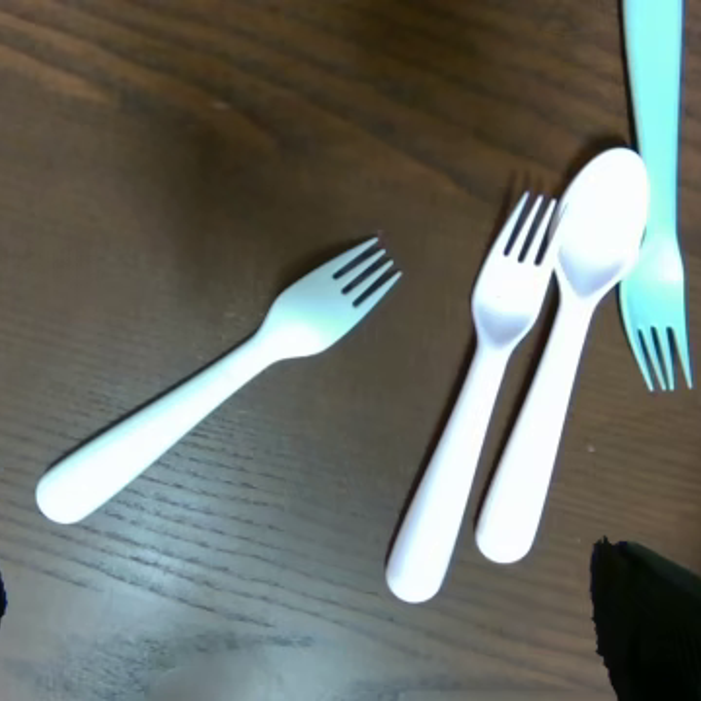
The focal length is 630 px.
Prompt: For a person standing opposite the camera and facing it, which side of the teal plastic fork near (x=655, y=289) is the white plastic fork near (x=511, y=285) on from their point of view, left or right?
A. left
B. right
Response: B. right

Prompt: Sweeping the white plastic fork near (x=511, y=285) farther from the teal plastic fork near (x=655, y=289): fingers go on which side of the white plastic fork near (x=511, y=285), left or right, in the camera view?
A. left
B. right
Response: B. right

